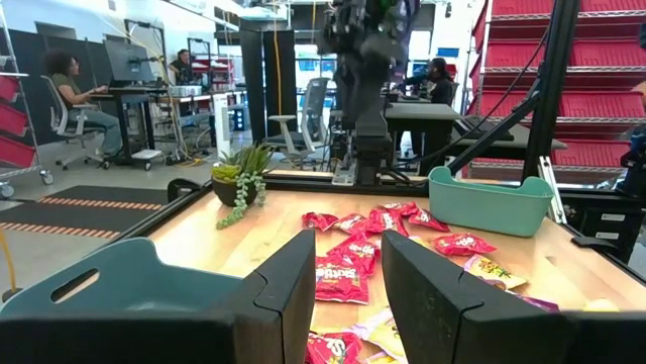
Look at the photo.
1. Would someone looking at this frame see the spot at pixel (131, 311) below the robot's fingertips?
yes
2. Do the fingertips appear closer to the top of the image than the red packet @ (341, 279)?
yes
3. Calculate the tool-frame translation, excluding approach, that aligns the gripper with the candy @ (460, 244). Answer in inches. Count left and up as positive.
[-7.7, -7.8]
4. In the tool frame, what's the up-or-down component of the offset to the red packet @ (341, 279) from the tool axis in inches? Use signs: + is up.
-7.4
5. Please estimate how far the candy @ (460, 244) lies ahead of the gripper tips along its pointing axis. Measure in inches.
13.5
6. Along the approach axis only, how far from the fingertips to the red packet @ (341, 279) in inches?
9.4
